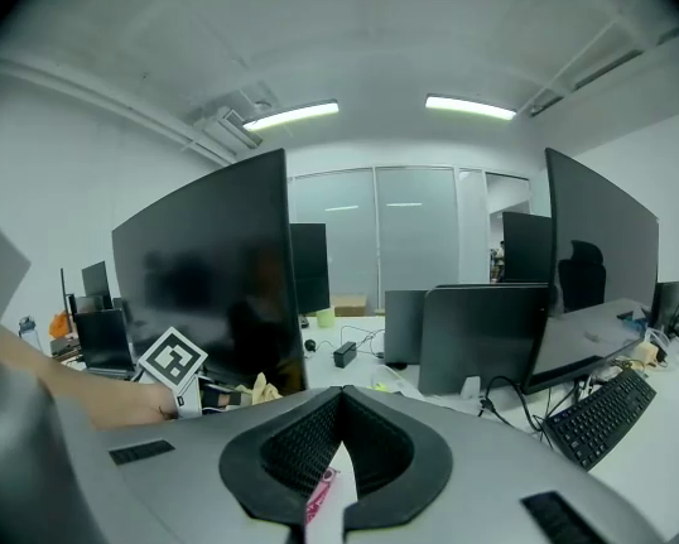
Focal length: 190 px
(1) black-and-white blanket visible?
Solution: No
